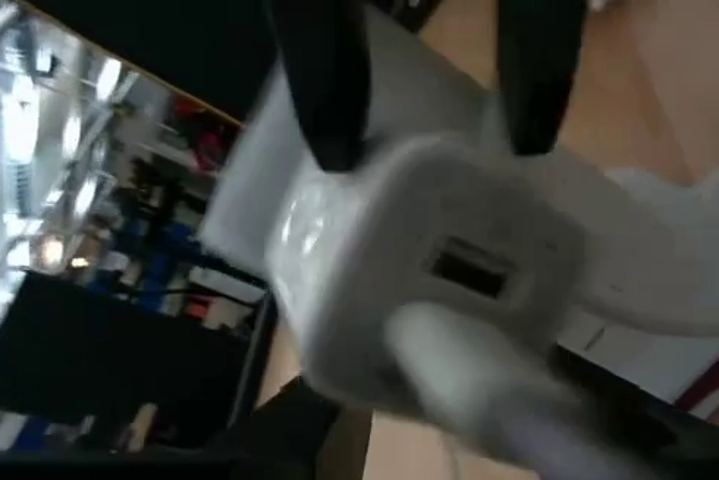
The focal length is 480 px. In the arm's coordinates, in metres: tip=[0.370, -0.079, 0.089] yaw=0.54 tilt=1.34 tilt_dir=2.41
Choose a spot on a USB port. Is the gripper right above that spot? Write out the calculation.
USB port: pixel (474, 270)
Spot straight below the gripper: (667, 469)
Error right in the picture: about 0.031 m (measured parallel to the ground, though from here the point appears left of the landing spot)
Error up in the picture: about -0.014 m (measured parallel to the ground, though from here the point appears above the landing spot)
Picture right, in the arm's axes = (cos(yaw), sin(yaw)) = (cos(0.54), sin(0.54)) = (0.858, 0.514)
Picture up, in the arm's axes = (-sin(yaw), cos(yaw)) = (-0.514, 0.858)
Move = error right * picture right + error up * picture up = 0.031 * (0.858, 0.514) + (-0.014) * (-0.514, 0.858) = (0.034, 0.004) m
Target = tip + move = (0.370, -0.079) + (0.034, 0.004) = (0.404, -0.075) m
Length of the move = sqrt(0.034^2 + 0.004^2) = 0.034 m
Lined up (within 0.02 m)? 0.034 >= 0.02, so no
